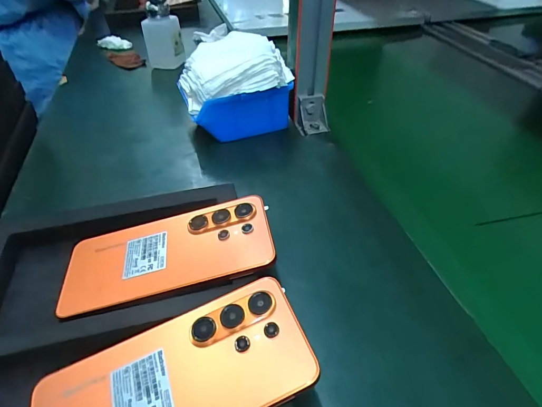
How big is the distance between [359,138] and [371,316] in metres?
1.07

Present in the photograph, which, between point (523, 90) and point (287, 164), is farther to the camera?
point (523, 90)

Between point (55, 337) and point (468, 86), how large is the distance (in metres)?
1.22

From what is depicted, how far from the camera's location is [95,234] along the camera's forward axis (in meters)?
0.32

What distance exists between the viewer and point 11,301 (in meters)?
0.28

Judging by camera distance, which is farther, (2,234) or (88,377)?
(2,234)

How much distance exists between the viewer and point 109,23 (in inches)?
39.47

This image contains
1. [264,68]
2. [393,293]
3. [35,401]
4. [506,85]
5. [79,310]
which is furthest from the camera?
[506,85]

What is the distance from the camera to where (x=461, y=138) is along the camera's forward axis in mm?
1248

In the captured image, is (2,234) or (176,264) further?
(2,234)

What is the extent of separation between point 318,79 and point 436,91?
32.34 inches

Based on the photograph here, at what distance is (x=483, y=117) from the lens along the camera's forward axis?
1.18 metres

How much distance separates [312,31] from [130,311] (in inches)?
13.95

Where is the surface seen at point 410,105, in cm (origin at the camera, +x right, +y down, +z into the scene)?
(46.0, -32.3, 116.5)

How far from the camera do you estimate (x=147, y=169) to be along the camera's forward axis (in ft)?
1.39

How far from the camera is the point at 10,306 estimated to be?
27.7 centimetres

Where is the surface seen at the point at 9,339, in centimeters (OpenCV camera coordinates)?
(-17.8, 9.2, 24.1)

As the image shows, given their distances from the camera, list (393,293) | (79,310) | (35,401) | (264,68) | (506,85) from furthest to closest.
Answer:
(506,85), (264,68), (393,293), (79,310), (35,401)

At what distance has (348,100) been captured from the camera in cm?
112.0

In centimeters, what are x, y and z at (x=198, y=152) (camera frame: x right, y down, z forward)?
(-9.5, -6.7, 46.5)

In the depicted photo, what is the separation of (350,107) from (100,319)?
3.429 feet

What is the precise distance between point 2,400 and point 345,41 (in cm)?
88.6

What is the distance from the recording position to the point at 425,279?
29.4 centimetres
